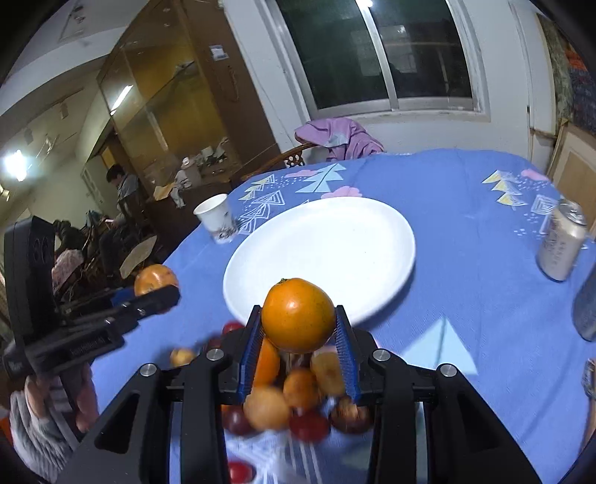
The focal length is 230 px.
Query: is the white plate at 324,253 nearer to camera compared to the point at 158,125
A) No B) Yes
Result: B
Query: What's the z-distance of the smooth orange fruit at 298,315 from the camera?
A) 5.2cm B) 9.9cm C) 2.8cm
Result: B
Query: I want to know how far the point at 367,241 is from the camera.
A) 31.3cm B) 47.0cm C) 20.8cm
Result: A
